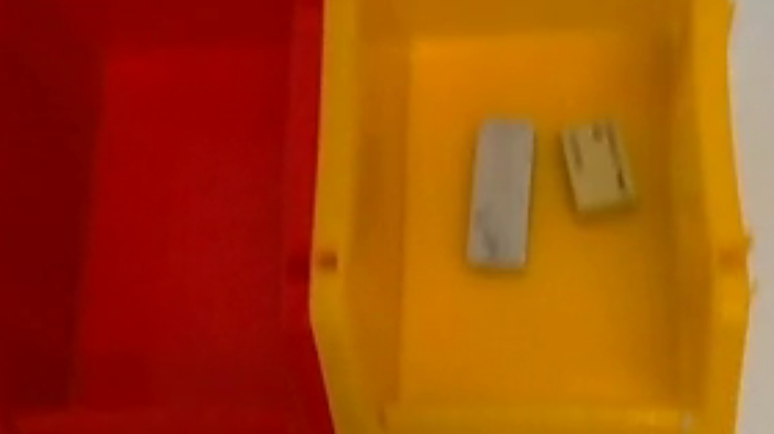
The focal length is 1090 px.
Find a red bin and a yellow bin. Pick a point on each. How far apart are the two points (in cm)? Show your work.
Red bin: pixel (114, 252), depth ≈ 39.1 cm
Yellow bin: pixel (570, 4), depth ≈ 37.4 cm
Gap in the image plane ≈ 18.4 cm
Depth gap = 39.1 − 37.4 = 1.7 cm
Distance = √(gap in the image plane² + depth gap²) = √(18.4² + 1.7²) = 18.5 cm
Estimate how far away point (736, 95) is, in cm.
38.7
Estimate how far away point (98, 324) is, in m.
0.39
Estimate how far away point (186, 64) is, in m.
0.40
